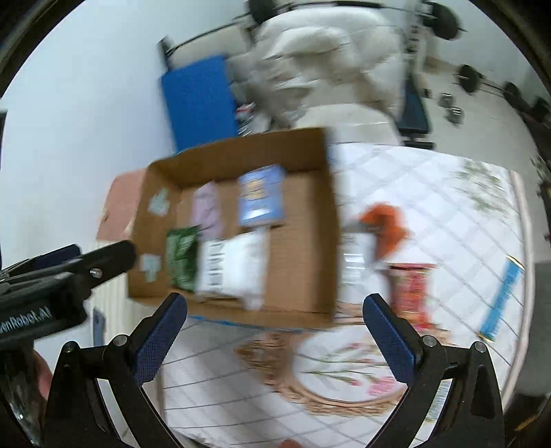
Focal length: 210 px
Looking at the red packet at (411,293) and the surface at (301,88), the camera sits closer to the red packet at (411,293).
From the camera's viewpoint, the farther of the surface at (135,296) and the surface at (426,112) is the surface at (426,112).
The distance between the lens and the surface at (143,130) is 67.6 centimetres.
